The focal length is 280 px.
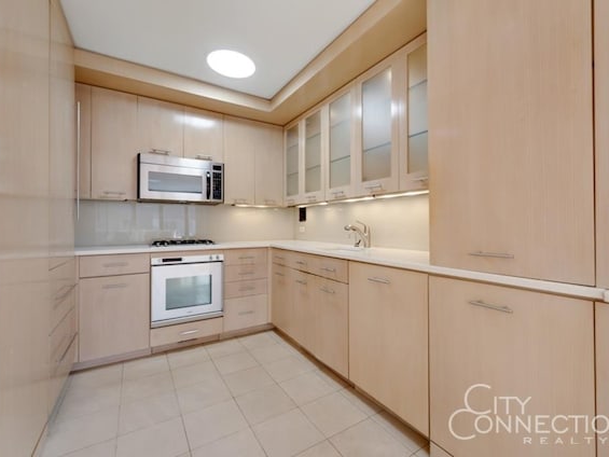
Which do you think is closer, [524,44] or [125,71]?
[524,44]

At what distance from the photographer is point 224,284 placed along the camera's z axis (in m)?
2.76

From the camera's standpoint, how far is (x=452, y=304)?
4.04 ft

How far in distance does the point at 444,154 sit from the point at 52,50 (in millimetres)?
2175

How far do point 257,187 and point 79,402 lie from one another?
236 centimetres

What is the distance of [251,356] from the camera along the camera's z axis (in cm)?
244

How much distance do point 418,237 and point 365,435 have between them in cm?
132

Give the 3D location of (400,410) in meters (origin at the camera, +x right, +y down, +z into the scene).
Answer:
(0.53, 0.99, 1.49)

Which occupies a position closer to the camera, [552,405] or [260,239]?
[552,405]

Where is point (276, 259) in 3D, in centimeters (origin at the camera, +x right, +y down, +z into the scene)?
(-28, 31, 286)

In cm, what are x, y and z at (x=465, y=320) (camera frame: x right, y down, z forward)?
(70, 40, 118)

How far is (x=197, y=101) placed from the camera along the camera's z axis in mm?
2814

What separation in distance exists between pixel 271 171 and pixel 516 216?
9.07ft

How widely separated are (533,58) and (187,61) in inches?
94.2

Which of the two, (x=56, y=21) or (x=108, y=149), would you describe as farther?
(x=108, y=149)

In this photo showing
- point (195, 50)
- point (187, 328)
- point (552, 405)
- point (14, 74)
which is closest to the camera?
point (552, 405)

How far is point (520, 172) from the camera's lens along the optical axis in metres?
1.02

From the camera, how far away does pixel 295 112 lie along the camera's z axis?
3.08 metres

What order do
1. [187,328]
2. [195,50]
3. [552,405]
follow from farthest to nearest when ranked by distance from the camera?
[187,328]
[195,50]
[552,405]

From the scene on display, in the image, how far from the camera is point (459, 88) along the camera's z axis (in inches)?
48.4

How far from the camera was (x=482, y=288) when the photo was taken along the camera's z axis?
1125 mm

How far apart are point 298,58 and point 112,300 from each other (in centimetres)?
247

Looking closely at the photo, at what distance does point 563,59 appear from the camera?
0.90 metres
